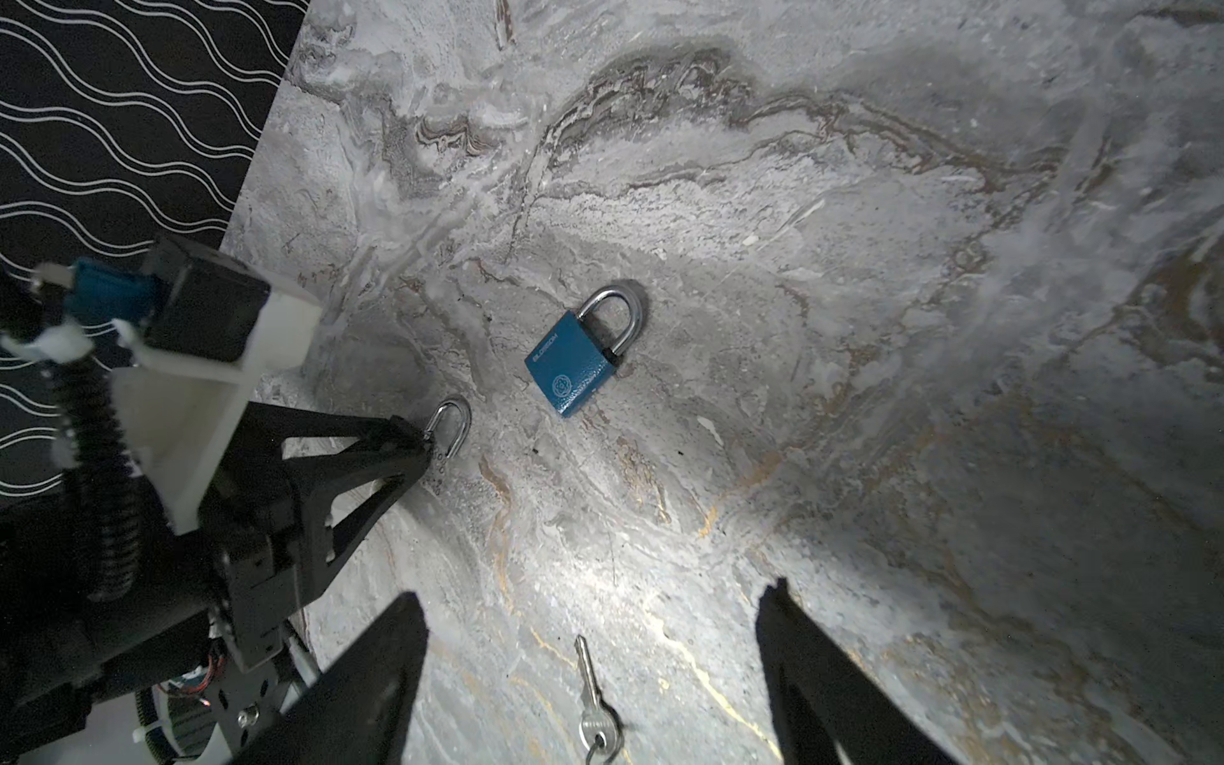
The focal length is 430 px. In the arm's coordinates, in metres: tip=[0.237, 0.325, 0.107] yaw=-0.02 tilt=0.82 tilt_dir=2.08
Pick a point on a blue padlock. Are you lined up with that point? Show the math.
Blue padlock: pixel (572, 370)
Where the gripper would land if it went straight down: (698, 547)
Offset right in the image ≈ -0.051 m
Offset up in the image ≈ 0.073 m
Image right, in the arm's axes = (cos(yaw), sin(yaw)) = (cos(-0.02), sin(-0.02)) = (1.000, -0.020)
Image up, in the arm's axes = (-sin(yaw), cos(yaw)) = (0.020, 1.000)
Move = offset right × image right + offset up × image up = -0.051 × (1.000, -0.020) + 0.073 × (0.020, 1.000) = (-0.050, 0.074) m
New position = tip + move = (0.237, 0.325) + (-0.050, 0.074) = (0.187, 0.399) m
Distance to move = √((-0.050)² + 0.074²) = 0.089 m
Lined up (within 0.02 m)? 0.089 ≥ 0.02, so no
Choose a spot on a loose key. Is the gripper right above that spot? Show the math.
Loose key: pixel (593, 702)
Where the gripper would land if it went straight down: (698, 547)
Offset right in the image ≈ -0.051 m
Offset up in the image ≈ -0.063 m
Image right, in the arm's axes = (cos(yaw), sin(yaw)) = (cos(-0.02), sin(-0.02)) = (1.000, -0.020)
Image up, in the arm's axes = (-sin(yaw), cos(yaw)) = (0.020, 1.000)
Move = offset right × image right + offset up × image up = -0.051 × (1.000, -0.020) + (-0.063) × (0.020, 1.000) = (-0.052, -0.062) m
New position = tip + move = (0.237, 0.325) + (-0.052, -0.062) = (0.185, 0.263) m
Distance to move = √((-0.052)² + (-0.062)²) = 0.081 m
Lined up (within 0.02 m)? 0.081 ≥ 0.02, so no
